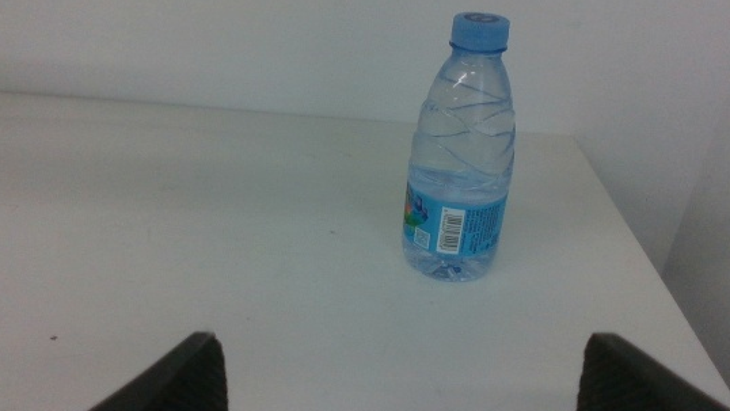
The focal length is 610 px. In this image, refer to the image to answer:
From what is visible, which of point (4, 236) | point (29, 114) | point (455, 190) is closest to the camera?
point (455, 190)

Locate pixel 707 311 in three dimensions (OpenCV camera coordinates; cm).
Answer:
(35.3, 10.9, 62.9)

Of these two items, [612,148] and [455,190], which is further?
[612,148]

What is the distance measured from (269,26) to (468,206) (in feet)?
1.05

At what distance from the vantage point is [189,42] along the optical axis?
0.61m

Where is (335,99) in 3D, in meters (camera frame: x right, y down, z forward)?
(-0.030, -0.110, 0.637)

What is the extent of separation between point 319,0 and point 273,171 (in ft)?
0.59

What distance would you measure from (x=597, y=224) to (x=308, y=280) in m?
0.25

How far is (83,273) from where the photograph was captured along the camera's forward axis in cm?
38.9

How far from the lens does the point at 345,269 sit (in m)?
0.41

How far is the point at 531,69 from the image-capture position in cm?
61.5

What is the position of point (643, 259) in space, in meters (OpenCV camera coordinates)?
(0.208, 0.040, 0.456)

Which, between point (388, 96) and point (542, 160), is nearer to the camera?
point (542, 160)

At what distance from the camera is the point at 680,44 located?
1.951 ft

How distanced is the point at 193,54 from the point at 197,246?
268 millimetres

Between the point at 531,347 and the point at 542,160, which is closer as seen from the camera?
the point at 531,347

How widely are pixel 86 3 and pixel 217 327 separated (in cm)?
39.7

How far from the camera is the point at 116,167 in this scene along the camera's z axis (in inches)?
19.94

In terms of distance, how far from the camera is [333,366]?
338mm

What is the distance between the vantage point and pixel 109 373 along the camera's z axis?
0.32 metres

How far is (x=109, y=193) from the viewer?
1.549ft

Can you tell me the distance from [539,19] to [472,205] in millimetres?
290

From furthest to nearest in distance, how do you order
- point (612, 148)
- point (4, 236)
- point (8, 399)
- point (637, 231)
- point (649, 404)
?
point (637, 231) → point (612, 148) → point (4, 236) → point (8, 399) → point (649, 404)
